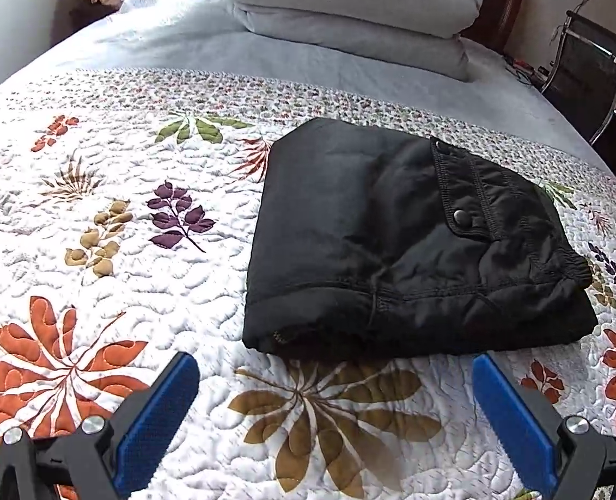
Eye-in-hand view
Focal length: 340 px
Query: Quick one: the surface at (322, 81) nearer the lens than the surface at (83, 186)?
[a] Yes
[b] No
Result: [b]
Query: How far from the surface at (322, 81) is the surface at (506, 422)?
[a] 31.6 centimetres
[b] 132.6 centimetres
[c] 64.8 centimetres
Result: [c]
Query: The surface at (83, 186) to the surface at (539, 430), how far?
[a] 20.5 centimetres
[b] 40.4 centimetres
Result: [b]
Query: What is the distance between the camera and the surface at (539, 430)?
[a] 3.5 centimetres
[b] 5.9 centimetres
Result: [b]
Query: Estimate the distance that separates the surface at (69, 145) and the surface at (363, 334).
[a] 103.4 centimetres
[b] 65.8 centimetres
[c] 26.7 centimetres
[d] 41.9 centimetres
Result: [d]
Query: The surface at (506, 422) vs the surface at (438, 230), which is nearer the lens?
[a] the surface at (506, 422)
[b] the surface at (438, 230)
Result: [a]
